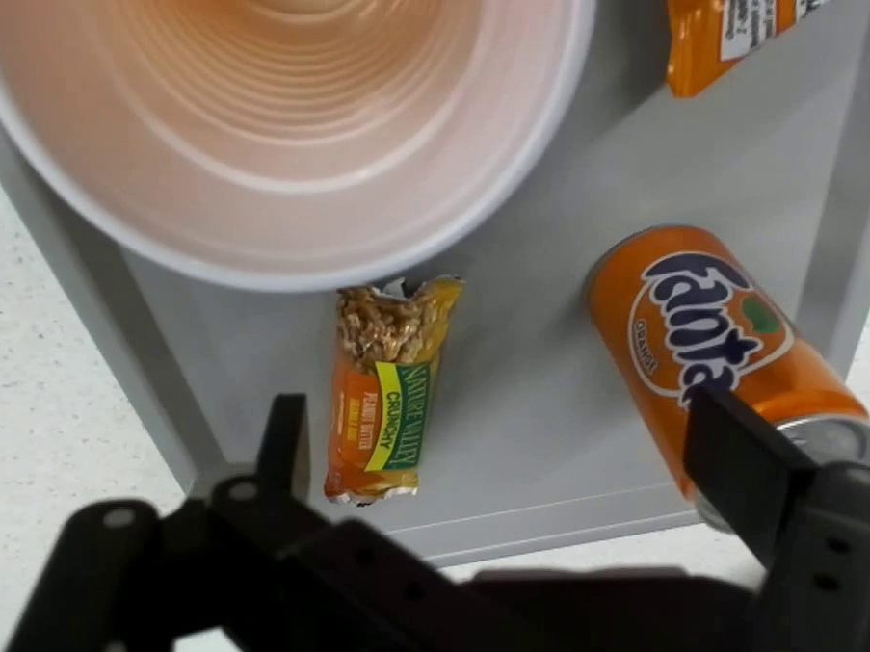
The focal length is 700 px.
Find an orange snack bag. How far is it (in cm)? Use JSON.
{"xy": [391, 326], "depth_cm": 26.5}
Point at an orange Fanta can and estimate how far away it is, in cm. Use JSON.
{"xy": [695, 330], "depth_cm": 22.7}
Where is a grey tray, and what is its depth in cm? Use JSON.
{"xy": [772, 162], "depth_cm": 25.8}
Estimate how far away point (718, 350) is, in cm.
21.7
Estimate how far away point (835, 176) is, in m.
0.263
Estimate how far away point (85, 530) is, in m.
0.103
